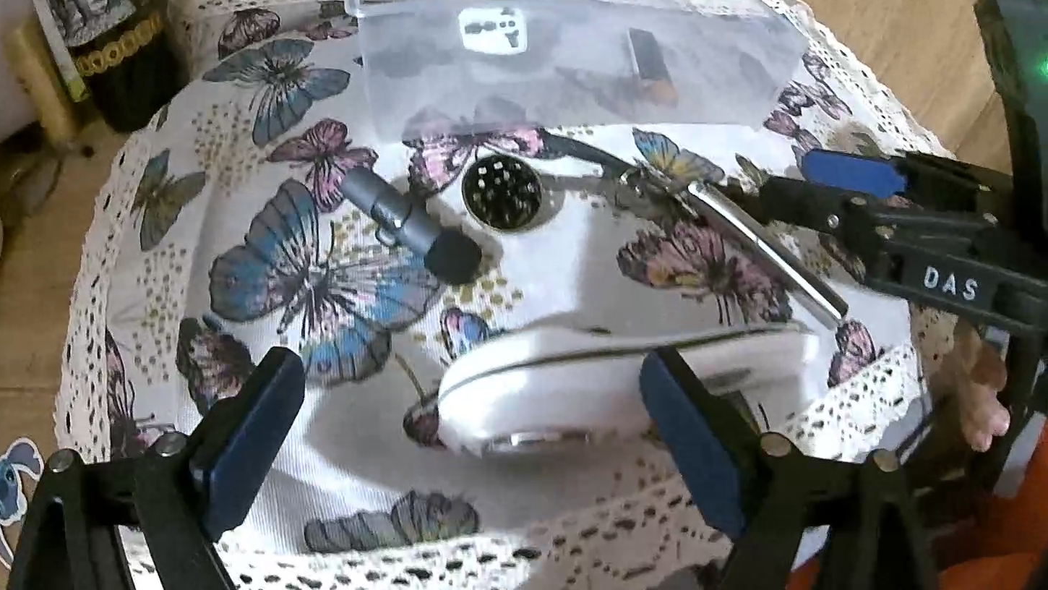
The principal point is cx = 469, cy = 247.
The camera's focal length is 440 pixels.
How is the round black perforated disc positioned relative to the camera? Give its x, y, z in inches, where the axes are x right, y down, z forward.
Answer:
(0.4, -0.7, 7.3)
